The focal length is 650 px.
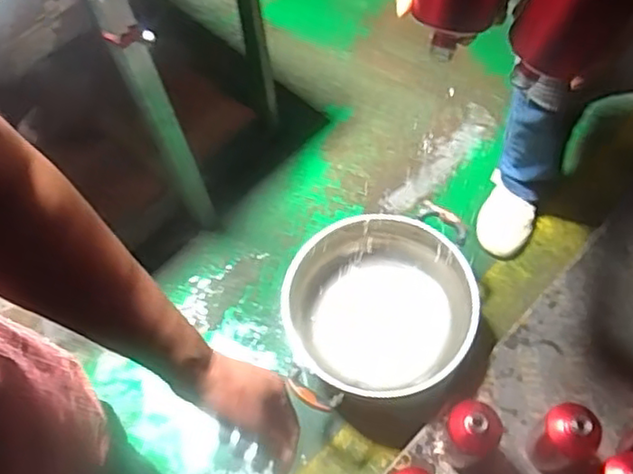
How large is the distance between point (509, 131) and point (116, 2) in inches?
28.37

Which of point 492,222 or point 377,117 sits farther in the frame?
point 377,117

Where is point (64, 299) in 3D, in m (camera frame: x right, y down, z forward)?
(-0.173, 0.043, 0.447)

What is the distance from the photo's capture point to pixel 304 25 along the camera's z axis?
172.4 cm

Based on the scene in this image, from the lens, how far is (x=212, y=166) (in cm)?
148.4

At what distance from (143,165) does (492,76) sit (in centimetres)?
87.9

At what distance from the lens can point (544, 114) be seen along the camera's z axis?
1.087 m

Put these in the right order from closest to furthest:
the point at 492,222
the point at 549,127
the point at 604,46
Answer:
the point at 604,46, the point at 549,127, the point at 492,222

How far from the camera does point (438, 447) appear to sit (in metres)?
1.138

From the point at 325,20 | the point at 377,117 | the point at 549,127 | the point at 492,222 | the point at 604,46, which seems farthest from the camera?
the point at 325,20

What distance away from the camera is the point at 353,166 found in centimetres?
150.8

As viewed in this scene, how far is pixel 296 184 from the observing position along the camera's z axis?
4.919 ft

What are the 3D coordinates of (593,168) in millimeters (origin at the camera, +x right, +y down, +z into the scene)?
(642, -158, 1510)

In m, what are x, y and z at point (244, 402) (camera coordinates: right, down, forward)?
(-0.057, 0.131, 0.516)

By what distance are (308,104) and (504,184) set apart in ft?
1.690

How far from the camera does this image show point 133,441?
1.247m

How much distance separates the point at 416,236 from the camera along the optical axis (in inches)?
48.41

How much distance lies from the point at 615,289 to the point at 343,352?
1.735 feet

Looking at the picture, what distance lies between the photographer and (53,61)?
1.348 metres

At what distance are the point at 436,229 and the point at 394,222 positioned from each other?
0.079 m

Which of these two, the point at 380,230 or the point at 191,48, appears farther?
the point at 191,48

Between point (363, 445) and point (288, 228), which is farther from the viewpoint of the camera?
point (288, 228)

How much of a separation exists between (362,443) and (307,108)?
0.799m
